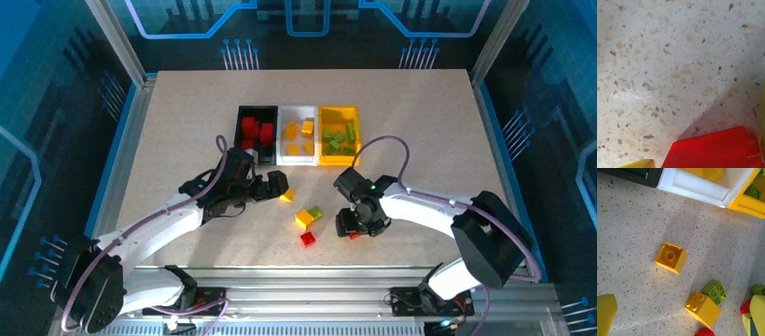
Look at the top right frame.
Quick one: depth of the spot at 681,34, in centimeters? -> 8.3 centimeters
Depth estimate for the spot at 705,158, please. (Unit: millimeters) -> 76 millimeters
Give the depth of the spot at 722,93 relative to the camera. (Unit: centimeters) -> 8.6 centimeters
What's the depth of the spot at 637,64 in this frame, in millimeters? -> 92 millimeters
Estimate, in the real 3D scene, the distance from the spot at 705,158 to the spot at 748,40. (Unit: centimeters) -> 5.2 centimeters
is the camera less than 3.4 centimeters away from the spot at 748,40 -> No
